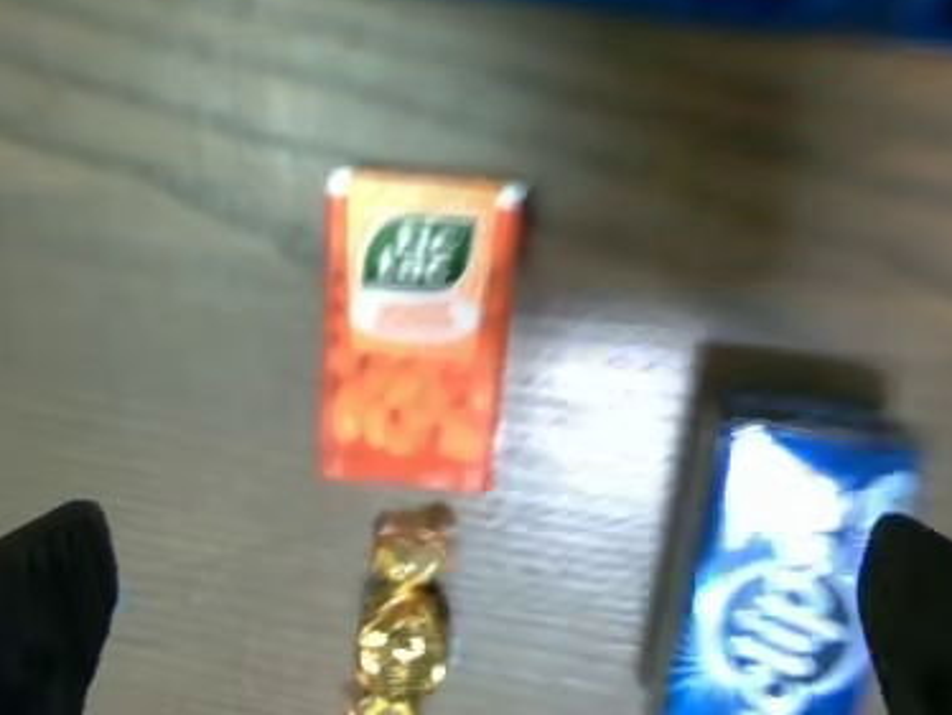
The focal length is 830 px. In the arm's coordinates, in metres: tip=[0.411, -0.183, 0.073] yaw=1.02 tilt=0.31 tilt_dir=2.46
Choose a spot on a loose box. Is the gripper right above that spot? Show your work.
Loose box: at (413, 329)
Spot straight below the gripper: (478, 378)
Offset right in the image ≈ -0.013 m
Offset up in the image ≈ 0.010 m
Image right, in the arm's axes = (cos(yaw), sin(yaw)) = (cos(1.02), sin(1.02)) = (0.523, 0.852)
Image up, in the arm's axes = (-sin(yaw), cos(yaw)) = (-0.852, 0.523)
Move = offset right · image right + offset up · image up = -0.013 · (0.523, 0.852) + 0.010 · (-0.852, 0.523) = (-0.015, -0.006) m
Target = tip + move = (0.411, -0.183) + (-0.015, -0.006) = (0.396, -0.189) m
Distance to move = √((-0.015)² + (-0.006)²) = 0.016 m
Lined up (within 0.02 m)? 0.016 < 0.02, so yes
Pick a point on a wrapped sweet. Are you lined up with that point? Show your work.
Wrapped sweet: at (403, 619)
Spot straight below the gripper: (478, 378)
Offset right in the image ≈ -0.017 m
Offset up in the image ≈ -0.058 m
Image right, in the arm's axes = (cos(yaw), sin(yaw)) = (cos(1.02), sin(1.02)) = (0.523, 0.852)
Image up, in the arm's axes = (-sin(yaw), cos(yaw)) = (-0.852, 0.523)
Move = offset right · image right + offset up · image up = -0.017 · (0.523, 0.852) + (-0.058) · (-0.852, 0.523) = (0.041, -0.045) m
Target = tip + move = (0.411, -0.183) + (0.041, -0.045) = (0.452, -0.228) m
Distance to move = √(0.041² + (-0.045)²) = 0.061 m
Lined up (within 0.02 m)? 0.061 ≥ 0.02, so no
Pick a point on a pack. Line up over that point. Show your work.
Pack: at (767, 561)
Spot straight below the gripper: (478, 378)
Offset right in the image ≈ 0.056 m
Offset up in the image ≈ -0.031 m
Image right, in the arm's axes = (cos(yaw), sin(yaw)) = (cos(1.02), sin(1.02)) = (0.523, 0.852)
Image up, in the arm's axes = (-sin(yaw), cos(yaw)) = (-0.852, 0.523)
Move = offset right · image right + offset up · image up = 0.056 · (0.523, 0.852) + (-0.031) · (-0.852, 0.523) = (0.056, 0.031) m
Target = tip + move = (0.411, -0.183) + (0.056, 0.031) = (0.467, -0.152) m
Distance to move = √(0.056² + 0.031²) = 0.064 m
Lined up before the move (within 0.02 m)? 0.064 ≥ 0.02, so no
